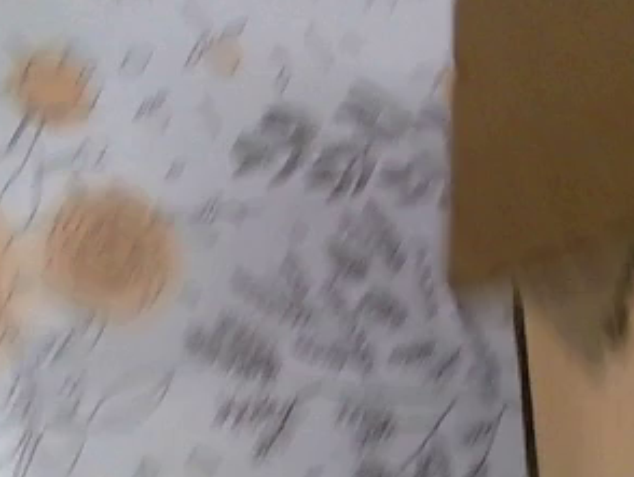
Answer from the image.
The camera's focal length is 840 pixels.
- Tell me the distance from the viewpoint to the spot at (154, 63).
- 0.203 m
- Between the spot at (119, 273) and the spot at (456, 370), how much farther out is the latter?
- 0.055 m
- Could you estimate how far the spot at (147, 9) is from the camera?
- 0.207 m
- How far does the spot at (443, 279) lie from the point of view of this shot?
- 0.243 m
- How much distance separates the camera from the spot at (290, 333)?
- 0.204 m
